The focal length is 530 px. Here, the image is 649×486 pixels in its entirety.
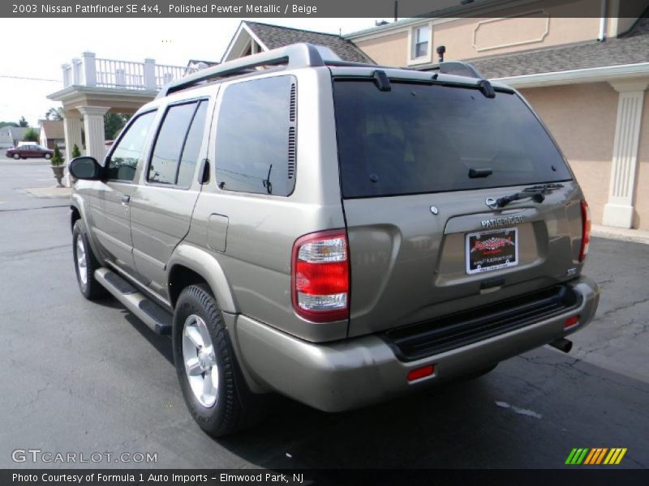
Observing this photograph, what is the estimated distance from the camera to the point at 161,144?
3818 mm

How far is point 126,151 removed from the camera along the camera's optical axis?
4527mm

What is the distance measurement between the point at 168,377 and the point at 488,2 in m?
13.8

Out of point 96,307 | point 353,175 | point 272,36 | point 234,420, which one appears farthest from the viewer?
point 272,36

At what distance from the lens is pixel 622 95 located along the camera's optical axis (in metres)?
10.0

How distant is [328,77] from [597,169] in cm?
990

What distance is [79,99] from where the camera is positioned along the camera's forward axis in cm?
1773

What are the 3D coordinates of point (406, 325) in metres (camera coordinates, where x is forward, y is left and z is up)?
(2.50, -0.38, -0.39)

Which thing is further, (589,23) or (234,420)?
(589,23)

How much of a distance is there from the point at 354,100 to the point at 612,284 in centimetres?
536

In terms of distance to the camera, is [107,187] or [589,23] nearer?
[107,187]

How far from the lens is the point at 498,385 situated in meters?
3.77

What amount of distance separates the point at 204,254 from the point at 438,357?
137 centimetres

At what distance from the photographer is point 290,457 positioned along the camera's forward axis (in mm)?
2936

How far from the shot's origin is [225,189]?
9.47ft

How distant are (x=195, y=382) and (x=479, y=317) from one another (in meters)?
1.75

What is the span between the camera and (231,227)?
2.69 metres

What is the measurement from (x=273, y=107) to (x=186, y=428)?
6.51 feet

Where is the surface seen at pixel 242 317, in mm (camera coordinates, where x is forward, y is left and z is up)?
(2615, 402, -370)

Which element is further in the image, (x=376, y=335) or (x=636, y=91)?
(x=636, y=91)

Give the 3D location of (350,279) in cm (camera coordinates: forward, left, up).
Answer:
(227, -11, -16)

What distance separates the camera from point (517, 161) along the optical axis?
3.05m

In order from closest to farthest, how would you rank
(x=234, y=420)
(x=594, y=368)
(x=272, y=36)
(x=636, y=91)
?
(x=234, y=420)
(x=594, y=368)
(x=636, y=91)
(x=272, y=36)
